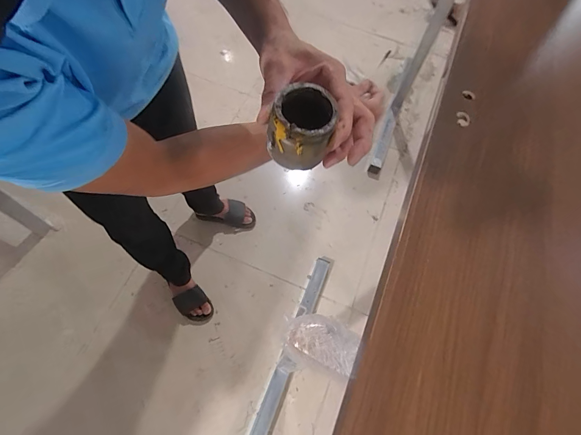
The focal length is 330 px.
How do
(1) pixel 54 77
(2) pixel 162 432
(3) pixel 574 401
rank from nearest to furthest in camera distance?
(1) pixel 54 77, (3) pixel 574 401, (2) pixel 162 432

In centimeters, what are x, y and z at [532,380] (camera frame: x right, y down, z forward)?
(28.7, 19.4, 38.6)

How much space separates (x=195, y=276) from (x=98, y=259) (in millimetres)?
391

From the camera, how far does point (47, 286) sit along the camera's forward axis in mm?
1247

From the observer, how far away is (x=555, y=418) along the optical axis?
1.215ft

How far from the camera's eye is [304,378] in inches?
44.36

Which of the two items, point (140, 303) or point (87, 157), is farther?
point (140, 303)

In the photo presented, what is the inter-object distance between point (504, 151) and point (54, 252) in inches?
59.42

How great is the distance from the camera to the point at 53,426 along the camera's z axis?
1040 millimetres

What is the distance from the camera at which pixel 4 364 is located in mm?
1129

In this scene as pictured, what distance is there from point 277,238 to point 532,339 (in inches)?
40.02

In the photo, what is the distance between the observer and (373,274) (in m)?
1.291

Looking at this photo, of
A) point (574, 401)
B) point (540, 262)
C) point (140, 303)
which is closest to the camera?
point (574, 401)

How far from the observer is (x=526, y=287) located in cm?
43.2

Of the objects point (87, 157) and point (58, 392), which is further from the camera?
point (58, 392)

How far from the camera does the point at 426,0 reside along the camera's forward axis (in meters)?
2.015

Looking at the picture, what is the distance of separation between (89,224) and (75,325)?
384mm

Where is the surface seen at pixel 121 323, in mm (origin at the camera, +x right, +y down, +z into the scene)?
(-616, 388, 1187)

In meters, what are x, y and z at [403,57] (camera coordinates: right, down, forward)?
(0.654, -0.926, 1.878)

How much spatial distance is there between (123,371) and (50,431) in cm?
25.5

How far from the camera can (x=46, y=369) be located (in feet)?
3.697

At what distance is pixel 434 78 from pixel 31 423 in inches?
89.49
